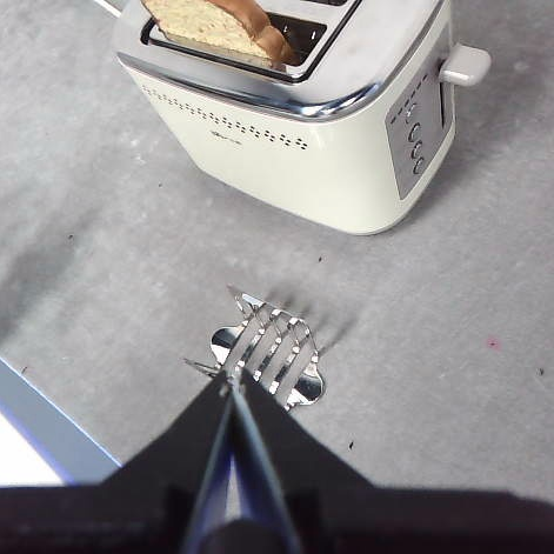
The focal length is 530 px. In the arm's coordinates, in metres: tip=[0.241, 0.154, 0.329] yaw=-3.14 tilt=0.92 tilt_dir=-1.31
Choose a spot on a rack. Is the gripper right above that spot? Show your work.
Rack: pixel (269, 353)
Going straight down, the gripper lands at: (369, 522)
Offset right in the image ≈ -0.069 m
Offset up in the image ≈ 0.134 m
Image right, in the arm's axes = (cos(yaw), sin(yaw)) = (cos(-3.14), sin(-3.14)) = (-1.000, -0.002)
Image up, in the arm's axes = (-sin(yaw), cos(yaw)) = (0.002, -1.000)
Move = offset right × image right + offset up × image up = -0.069 × (-1.000, -0.002) + 0.134 × (0.002, -1.000) = (0.069, -0.134) m
Target = tip + move = (0.241, 0.154) + (0.069, -0.134) = (0.310, 0.020) m
Length of the move = √(0.069² + (-0.134)²) = 0.151 m
Lined up (within 0.02 m)? 0.151 ≥ 0.02, so no
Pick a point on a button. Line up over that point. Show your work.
Button: pixel (415, 133)
Going straight down, the gripper lands at: (369, 522)
Offset right in the image ≈ 0.070 m
Offset up in the image ≈ 0.242 m
Image right, in the arm's axes = (cos(yaw), sin(yaw)) = (cos(-3.14), sin(-3.14)) = (-1.000, -0.002)
Image up, in the arm's axes = (-sin(yaw), cos(yaw)) = (0.002, -1.000)
Move = offset right × image right + offset up × image up = 0.070 × (-1.000, -0.002) + 0.242 × (0.002, -1.000) = (-0.070, -0.242) m
Target = tip + move = (0.241, 0.154) + (-0.070, -0.242) = (0.171, -0.088) m
Length of the move = √((-0.070)² + (-0.242)²) = 0.252 m
Lined up before the move (within 0.02 m)? 0.252 ≥ 0.02, so no
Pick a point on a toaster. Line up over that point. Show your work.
Toaster: pixel (301, 124)
Going straight down, the gripper lands at: (369, 522)
Offset right in the image ≈ -0.001 m
Offset up in the image ≈ 0.217 m
Image right, in the arm's axes = (cos(yaw), sin(yaw)) = (cos(-3.14), sin(-3.14)) = (-1.000, -0.002)
Image up, in the arm's axes = (-sin(yaw), cos(yaw)) = (0.002, -1.000)
Move = offset right × image right + offset up × image up = -0.001 × (-1.000, -0.002) + 0.217 × (0.002, -1.000) = (0.001, -0.217) m
Target = tip + move = (0.241, 0.154) + (0.001, -0.217) = (0.242, -0.063) m
Length of the move = √(0.001² + (-0.217)²) = 0.217 m
Lined up before the move (within 0.02 m)? 0.217 ≥ 0.02, so no
